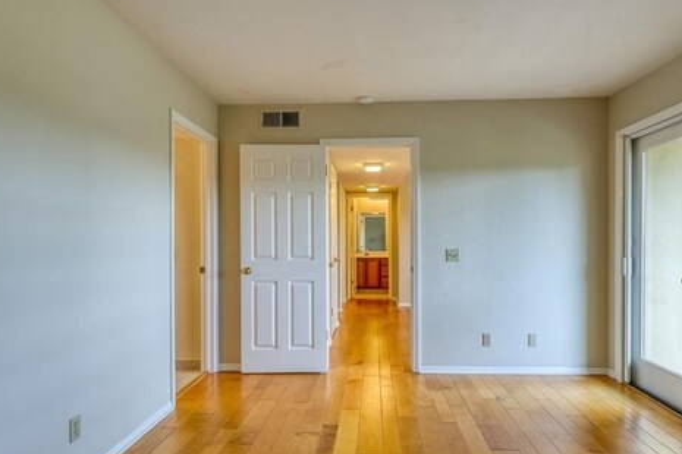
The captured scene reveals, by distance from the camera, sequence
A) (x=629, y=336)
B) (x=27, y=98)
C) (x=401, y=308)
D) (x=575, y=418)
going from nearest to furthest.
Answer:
(x=27, y=98)
(x=575, y=418)
(x=629, y=336)
(x=401, y=308)

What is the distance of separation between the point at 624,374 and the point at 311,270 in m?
2.80

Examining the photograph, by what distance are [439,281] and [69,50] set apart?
318 centimetres

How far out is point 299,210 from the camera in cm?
418

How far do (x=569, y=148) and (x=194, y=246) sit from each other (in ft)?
11.8

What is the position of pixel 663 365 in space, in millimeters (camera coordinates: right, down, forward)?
(2415, 1038, 3313)

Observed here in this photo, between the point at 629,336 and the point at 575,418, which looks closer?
the point at 575,418

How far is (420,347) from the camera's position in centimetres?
410

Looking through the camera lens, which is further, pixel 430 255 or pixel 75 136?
pixel 430 255

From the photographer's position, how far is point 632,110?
143 inches

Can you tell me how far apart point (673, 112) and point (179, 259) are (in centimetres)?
423

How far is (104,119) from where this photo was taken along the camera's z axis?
2504 mm

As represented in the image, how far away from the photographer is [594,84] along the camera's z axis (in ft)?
12.1

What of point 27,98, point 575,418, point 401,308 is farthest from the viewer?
point 401,308

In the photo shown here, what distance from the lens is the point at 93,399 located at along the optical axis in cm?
235

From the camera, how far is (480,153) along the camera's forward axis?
4.12m

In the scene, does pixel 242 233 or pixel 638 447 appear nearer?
pixel 638 447

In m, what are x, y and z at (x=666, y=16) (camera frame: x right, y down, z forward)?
(1.82, -1.17, 2.54)

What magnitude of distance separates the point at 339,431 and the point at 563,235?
8.63ft

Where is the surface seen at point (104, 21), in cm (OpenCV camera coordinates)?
(-125, -109, 251)

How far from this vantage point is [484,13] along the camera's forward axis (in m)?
2.53

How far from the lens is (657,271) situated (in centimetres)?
345

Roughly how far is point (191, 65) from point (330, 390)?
2689 millimetres
